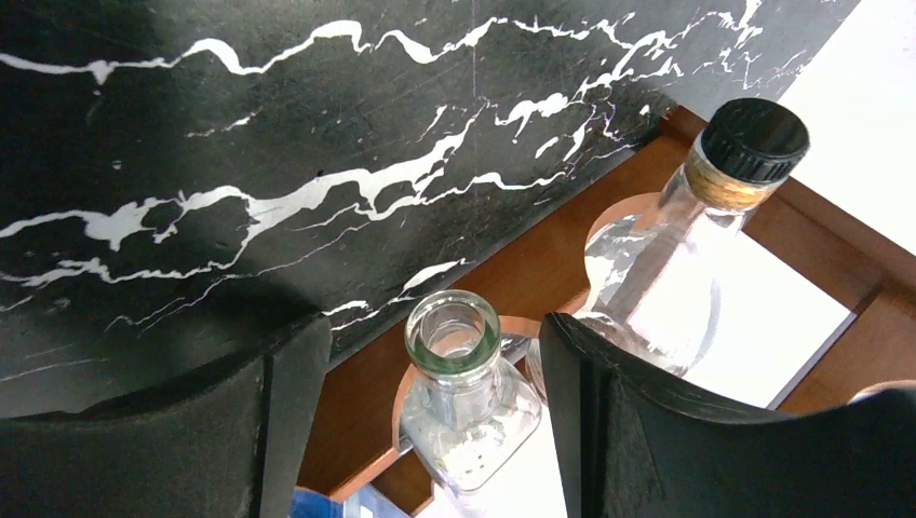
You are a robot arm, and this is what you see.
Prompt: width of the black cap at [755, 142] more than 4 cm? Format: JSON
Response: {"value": false}

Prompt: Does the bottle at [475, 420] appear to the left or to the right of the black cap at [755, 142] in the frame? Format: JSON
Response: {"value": "left"}

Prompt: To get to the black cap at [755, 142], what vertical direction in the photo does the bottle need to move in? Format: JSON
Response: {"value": "up"}

